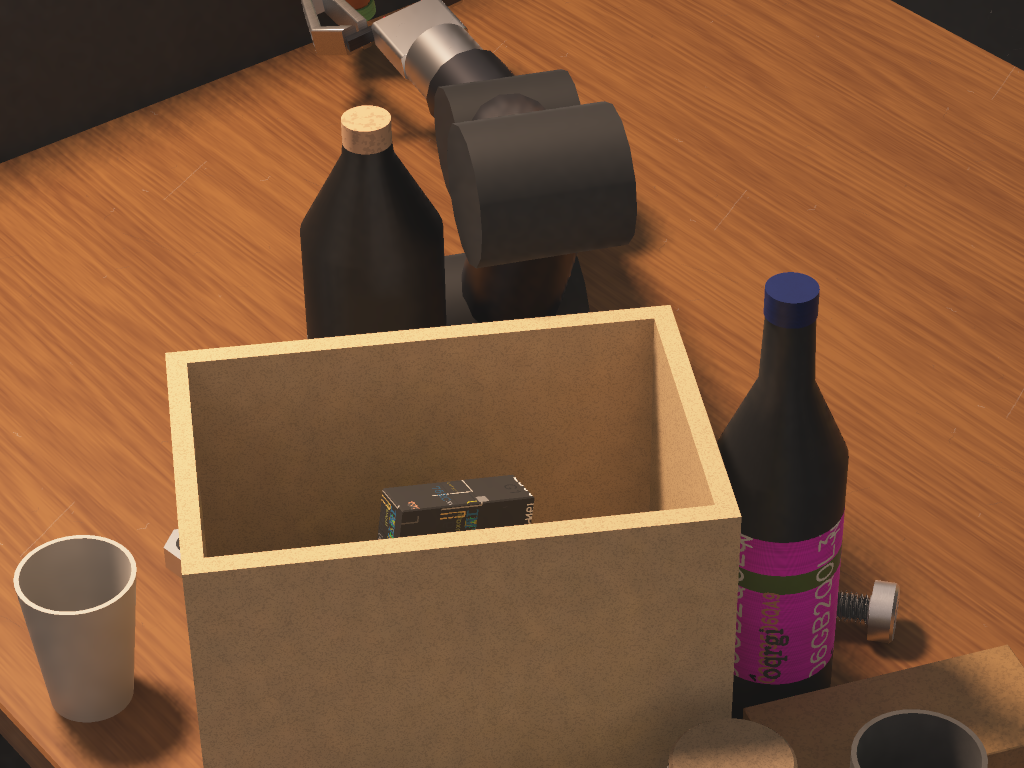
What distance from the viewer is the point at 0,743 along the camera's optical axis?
8.135ft

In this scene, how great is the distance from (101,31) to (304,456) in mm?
660

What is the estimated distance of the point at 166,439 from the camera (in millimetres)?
1878

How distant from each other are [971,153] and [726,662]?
2.505 ft

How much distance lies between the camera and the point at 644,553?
1465 millimetres

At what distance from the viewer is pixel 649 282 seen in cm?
202.3

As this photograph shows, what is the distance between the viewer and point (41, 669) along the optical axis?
1.643m

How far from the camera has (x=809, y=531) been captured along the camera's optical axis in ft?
5.080

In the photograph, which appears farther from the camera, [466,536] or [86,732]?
[86,732]

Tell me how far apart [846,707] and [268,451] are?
0.375 meters

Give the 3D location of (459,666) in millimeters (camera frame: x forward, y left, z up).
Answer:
(1495, 29, -155)

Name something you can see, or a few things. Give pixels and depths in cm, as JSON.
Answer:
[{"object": "bottle", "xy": [786, 507], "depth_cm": 153.4}]

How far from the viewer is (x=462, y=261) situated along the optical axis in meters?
1.781

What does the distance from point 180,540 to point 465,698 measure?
18.6cm

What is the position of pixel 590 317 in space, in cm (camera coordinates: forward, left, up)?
(160.9, -4.7, 3.9)

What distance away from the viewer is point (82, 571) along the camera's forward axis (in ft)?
5.431

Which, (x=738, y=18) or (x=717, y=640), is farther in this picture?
(x=738, y=18)

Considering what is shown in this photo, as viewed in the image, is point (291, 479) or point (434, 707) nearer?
point (434, 707)
